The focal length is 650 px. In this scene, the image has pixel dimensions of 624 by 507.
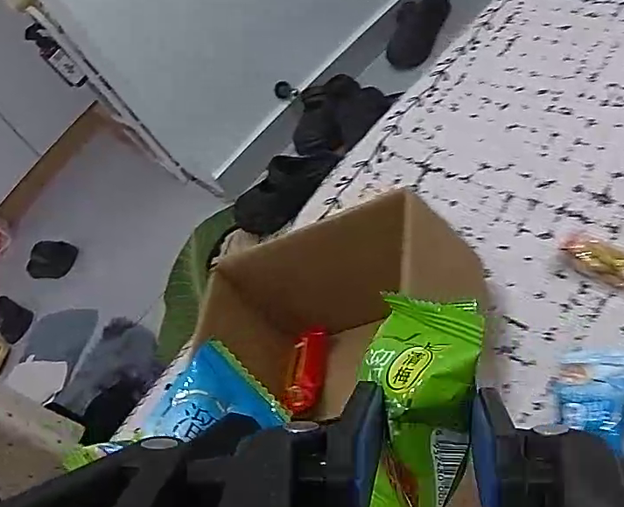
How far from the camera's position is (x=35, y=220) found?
7.459 ft

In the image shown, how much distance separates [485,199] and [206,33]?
111.4cm

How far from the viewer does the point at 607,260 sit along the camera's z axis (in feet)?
1.11

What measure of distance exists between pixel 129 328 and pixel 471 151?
1.14 metres

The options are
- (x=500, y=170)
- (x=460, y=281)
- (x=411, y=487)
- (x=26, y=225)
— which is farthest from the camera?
(x=26, y=225)

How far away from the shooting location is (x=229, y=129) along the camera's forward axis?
1.51 metres

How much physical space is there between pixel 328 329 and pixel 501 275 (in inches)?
4.85

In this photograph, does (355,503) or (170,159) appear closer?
(355,503)

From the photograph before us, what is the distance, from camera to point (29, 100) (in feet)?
7.69

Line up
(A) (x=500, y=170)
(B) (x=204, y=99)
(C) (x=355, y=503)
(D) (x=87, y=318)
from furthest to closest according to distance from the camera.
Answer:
(D) (x=87, y=318), (B) (x=204, y=99), (A) (x=500, y=170), (C) (x=355, y=503)

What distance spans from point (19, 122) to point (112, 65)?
1243mm

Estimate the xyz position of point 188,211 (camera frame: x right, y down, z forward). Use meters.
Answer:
(-0.315, -0.103, 1.635)

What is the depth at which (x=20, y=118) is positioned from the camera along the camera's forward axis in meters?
2.35

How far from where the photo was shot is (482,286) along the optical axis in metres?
0.36

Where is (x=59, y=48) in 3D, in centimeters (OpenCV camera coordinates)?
(-65.5, -50.4, 150.8)

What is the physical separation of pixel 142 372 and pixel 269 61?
0.76 metres

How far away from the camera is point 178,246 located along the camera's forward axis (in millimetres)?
1565

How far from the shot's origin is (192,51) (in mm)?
1395

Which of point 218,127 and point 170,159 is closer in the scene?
point 218,127

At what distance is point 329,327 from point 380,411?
0.32 meters

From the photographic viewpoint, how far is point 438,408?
5.25 inches

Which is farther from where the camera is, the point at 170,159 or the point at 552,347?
the point at 170,159

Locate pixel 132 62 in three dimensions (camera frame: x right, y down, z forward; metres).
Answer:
(-0.399, -0.406, 1.338)
